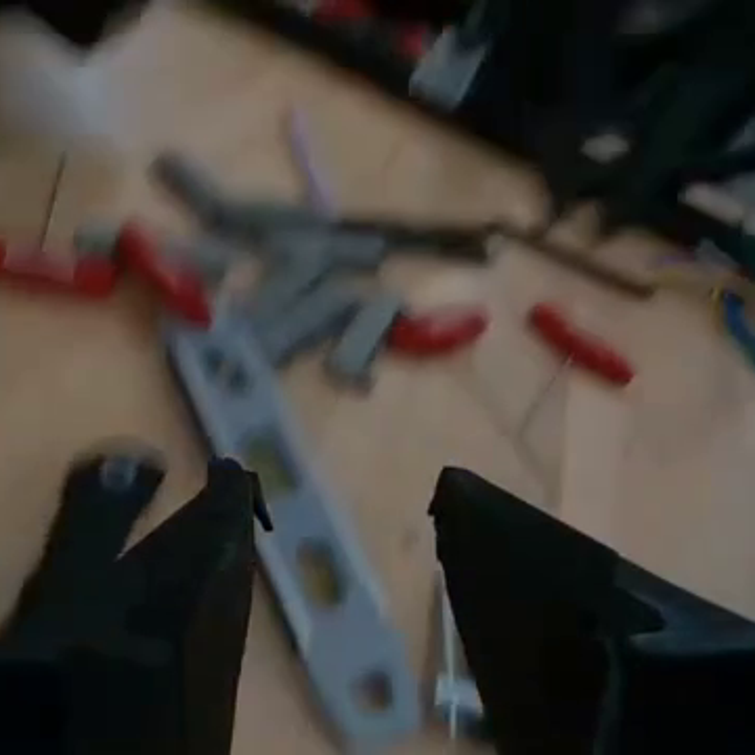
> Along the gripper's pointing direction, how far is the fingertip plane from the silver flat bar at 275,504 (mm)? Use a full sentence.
Along the tool axis, the silver flat bar at 275,504 sits beyond the tool tip by 158 mm.
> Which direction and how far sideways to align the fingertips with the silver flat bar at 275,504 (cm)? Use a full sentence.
Measured left/right from the fingertips, the silver flat bar at 275,504 sits 1.2 cm left.
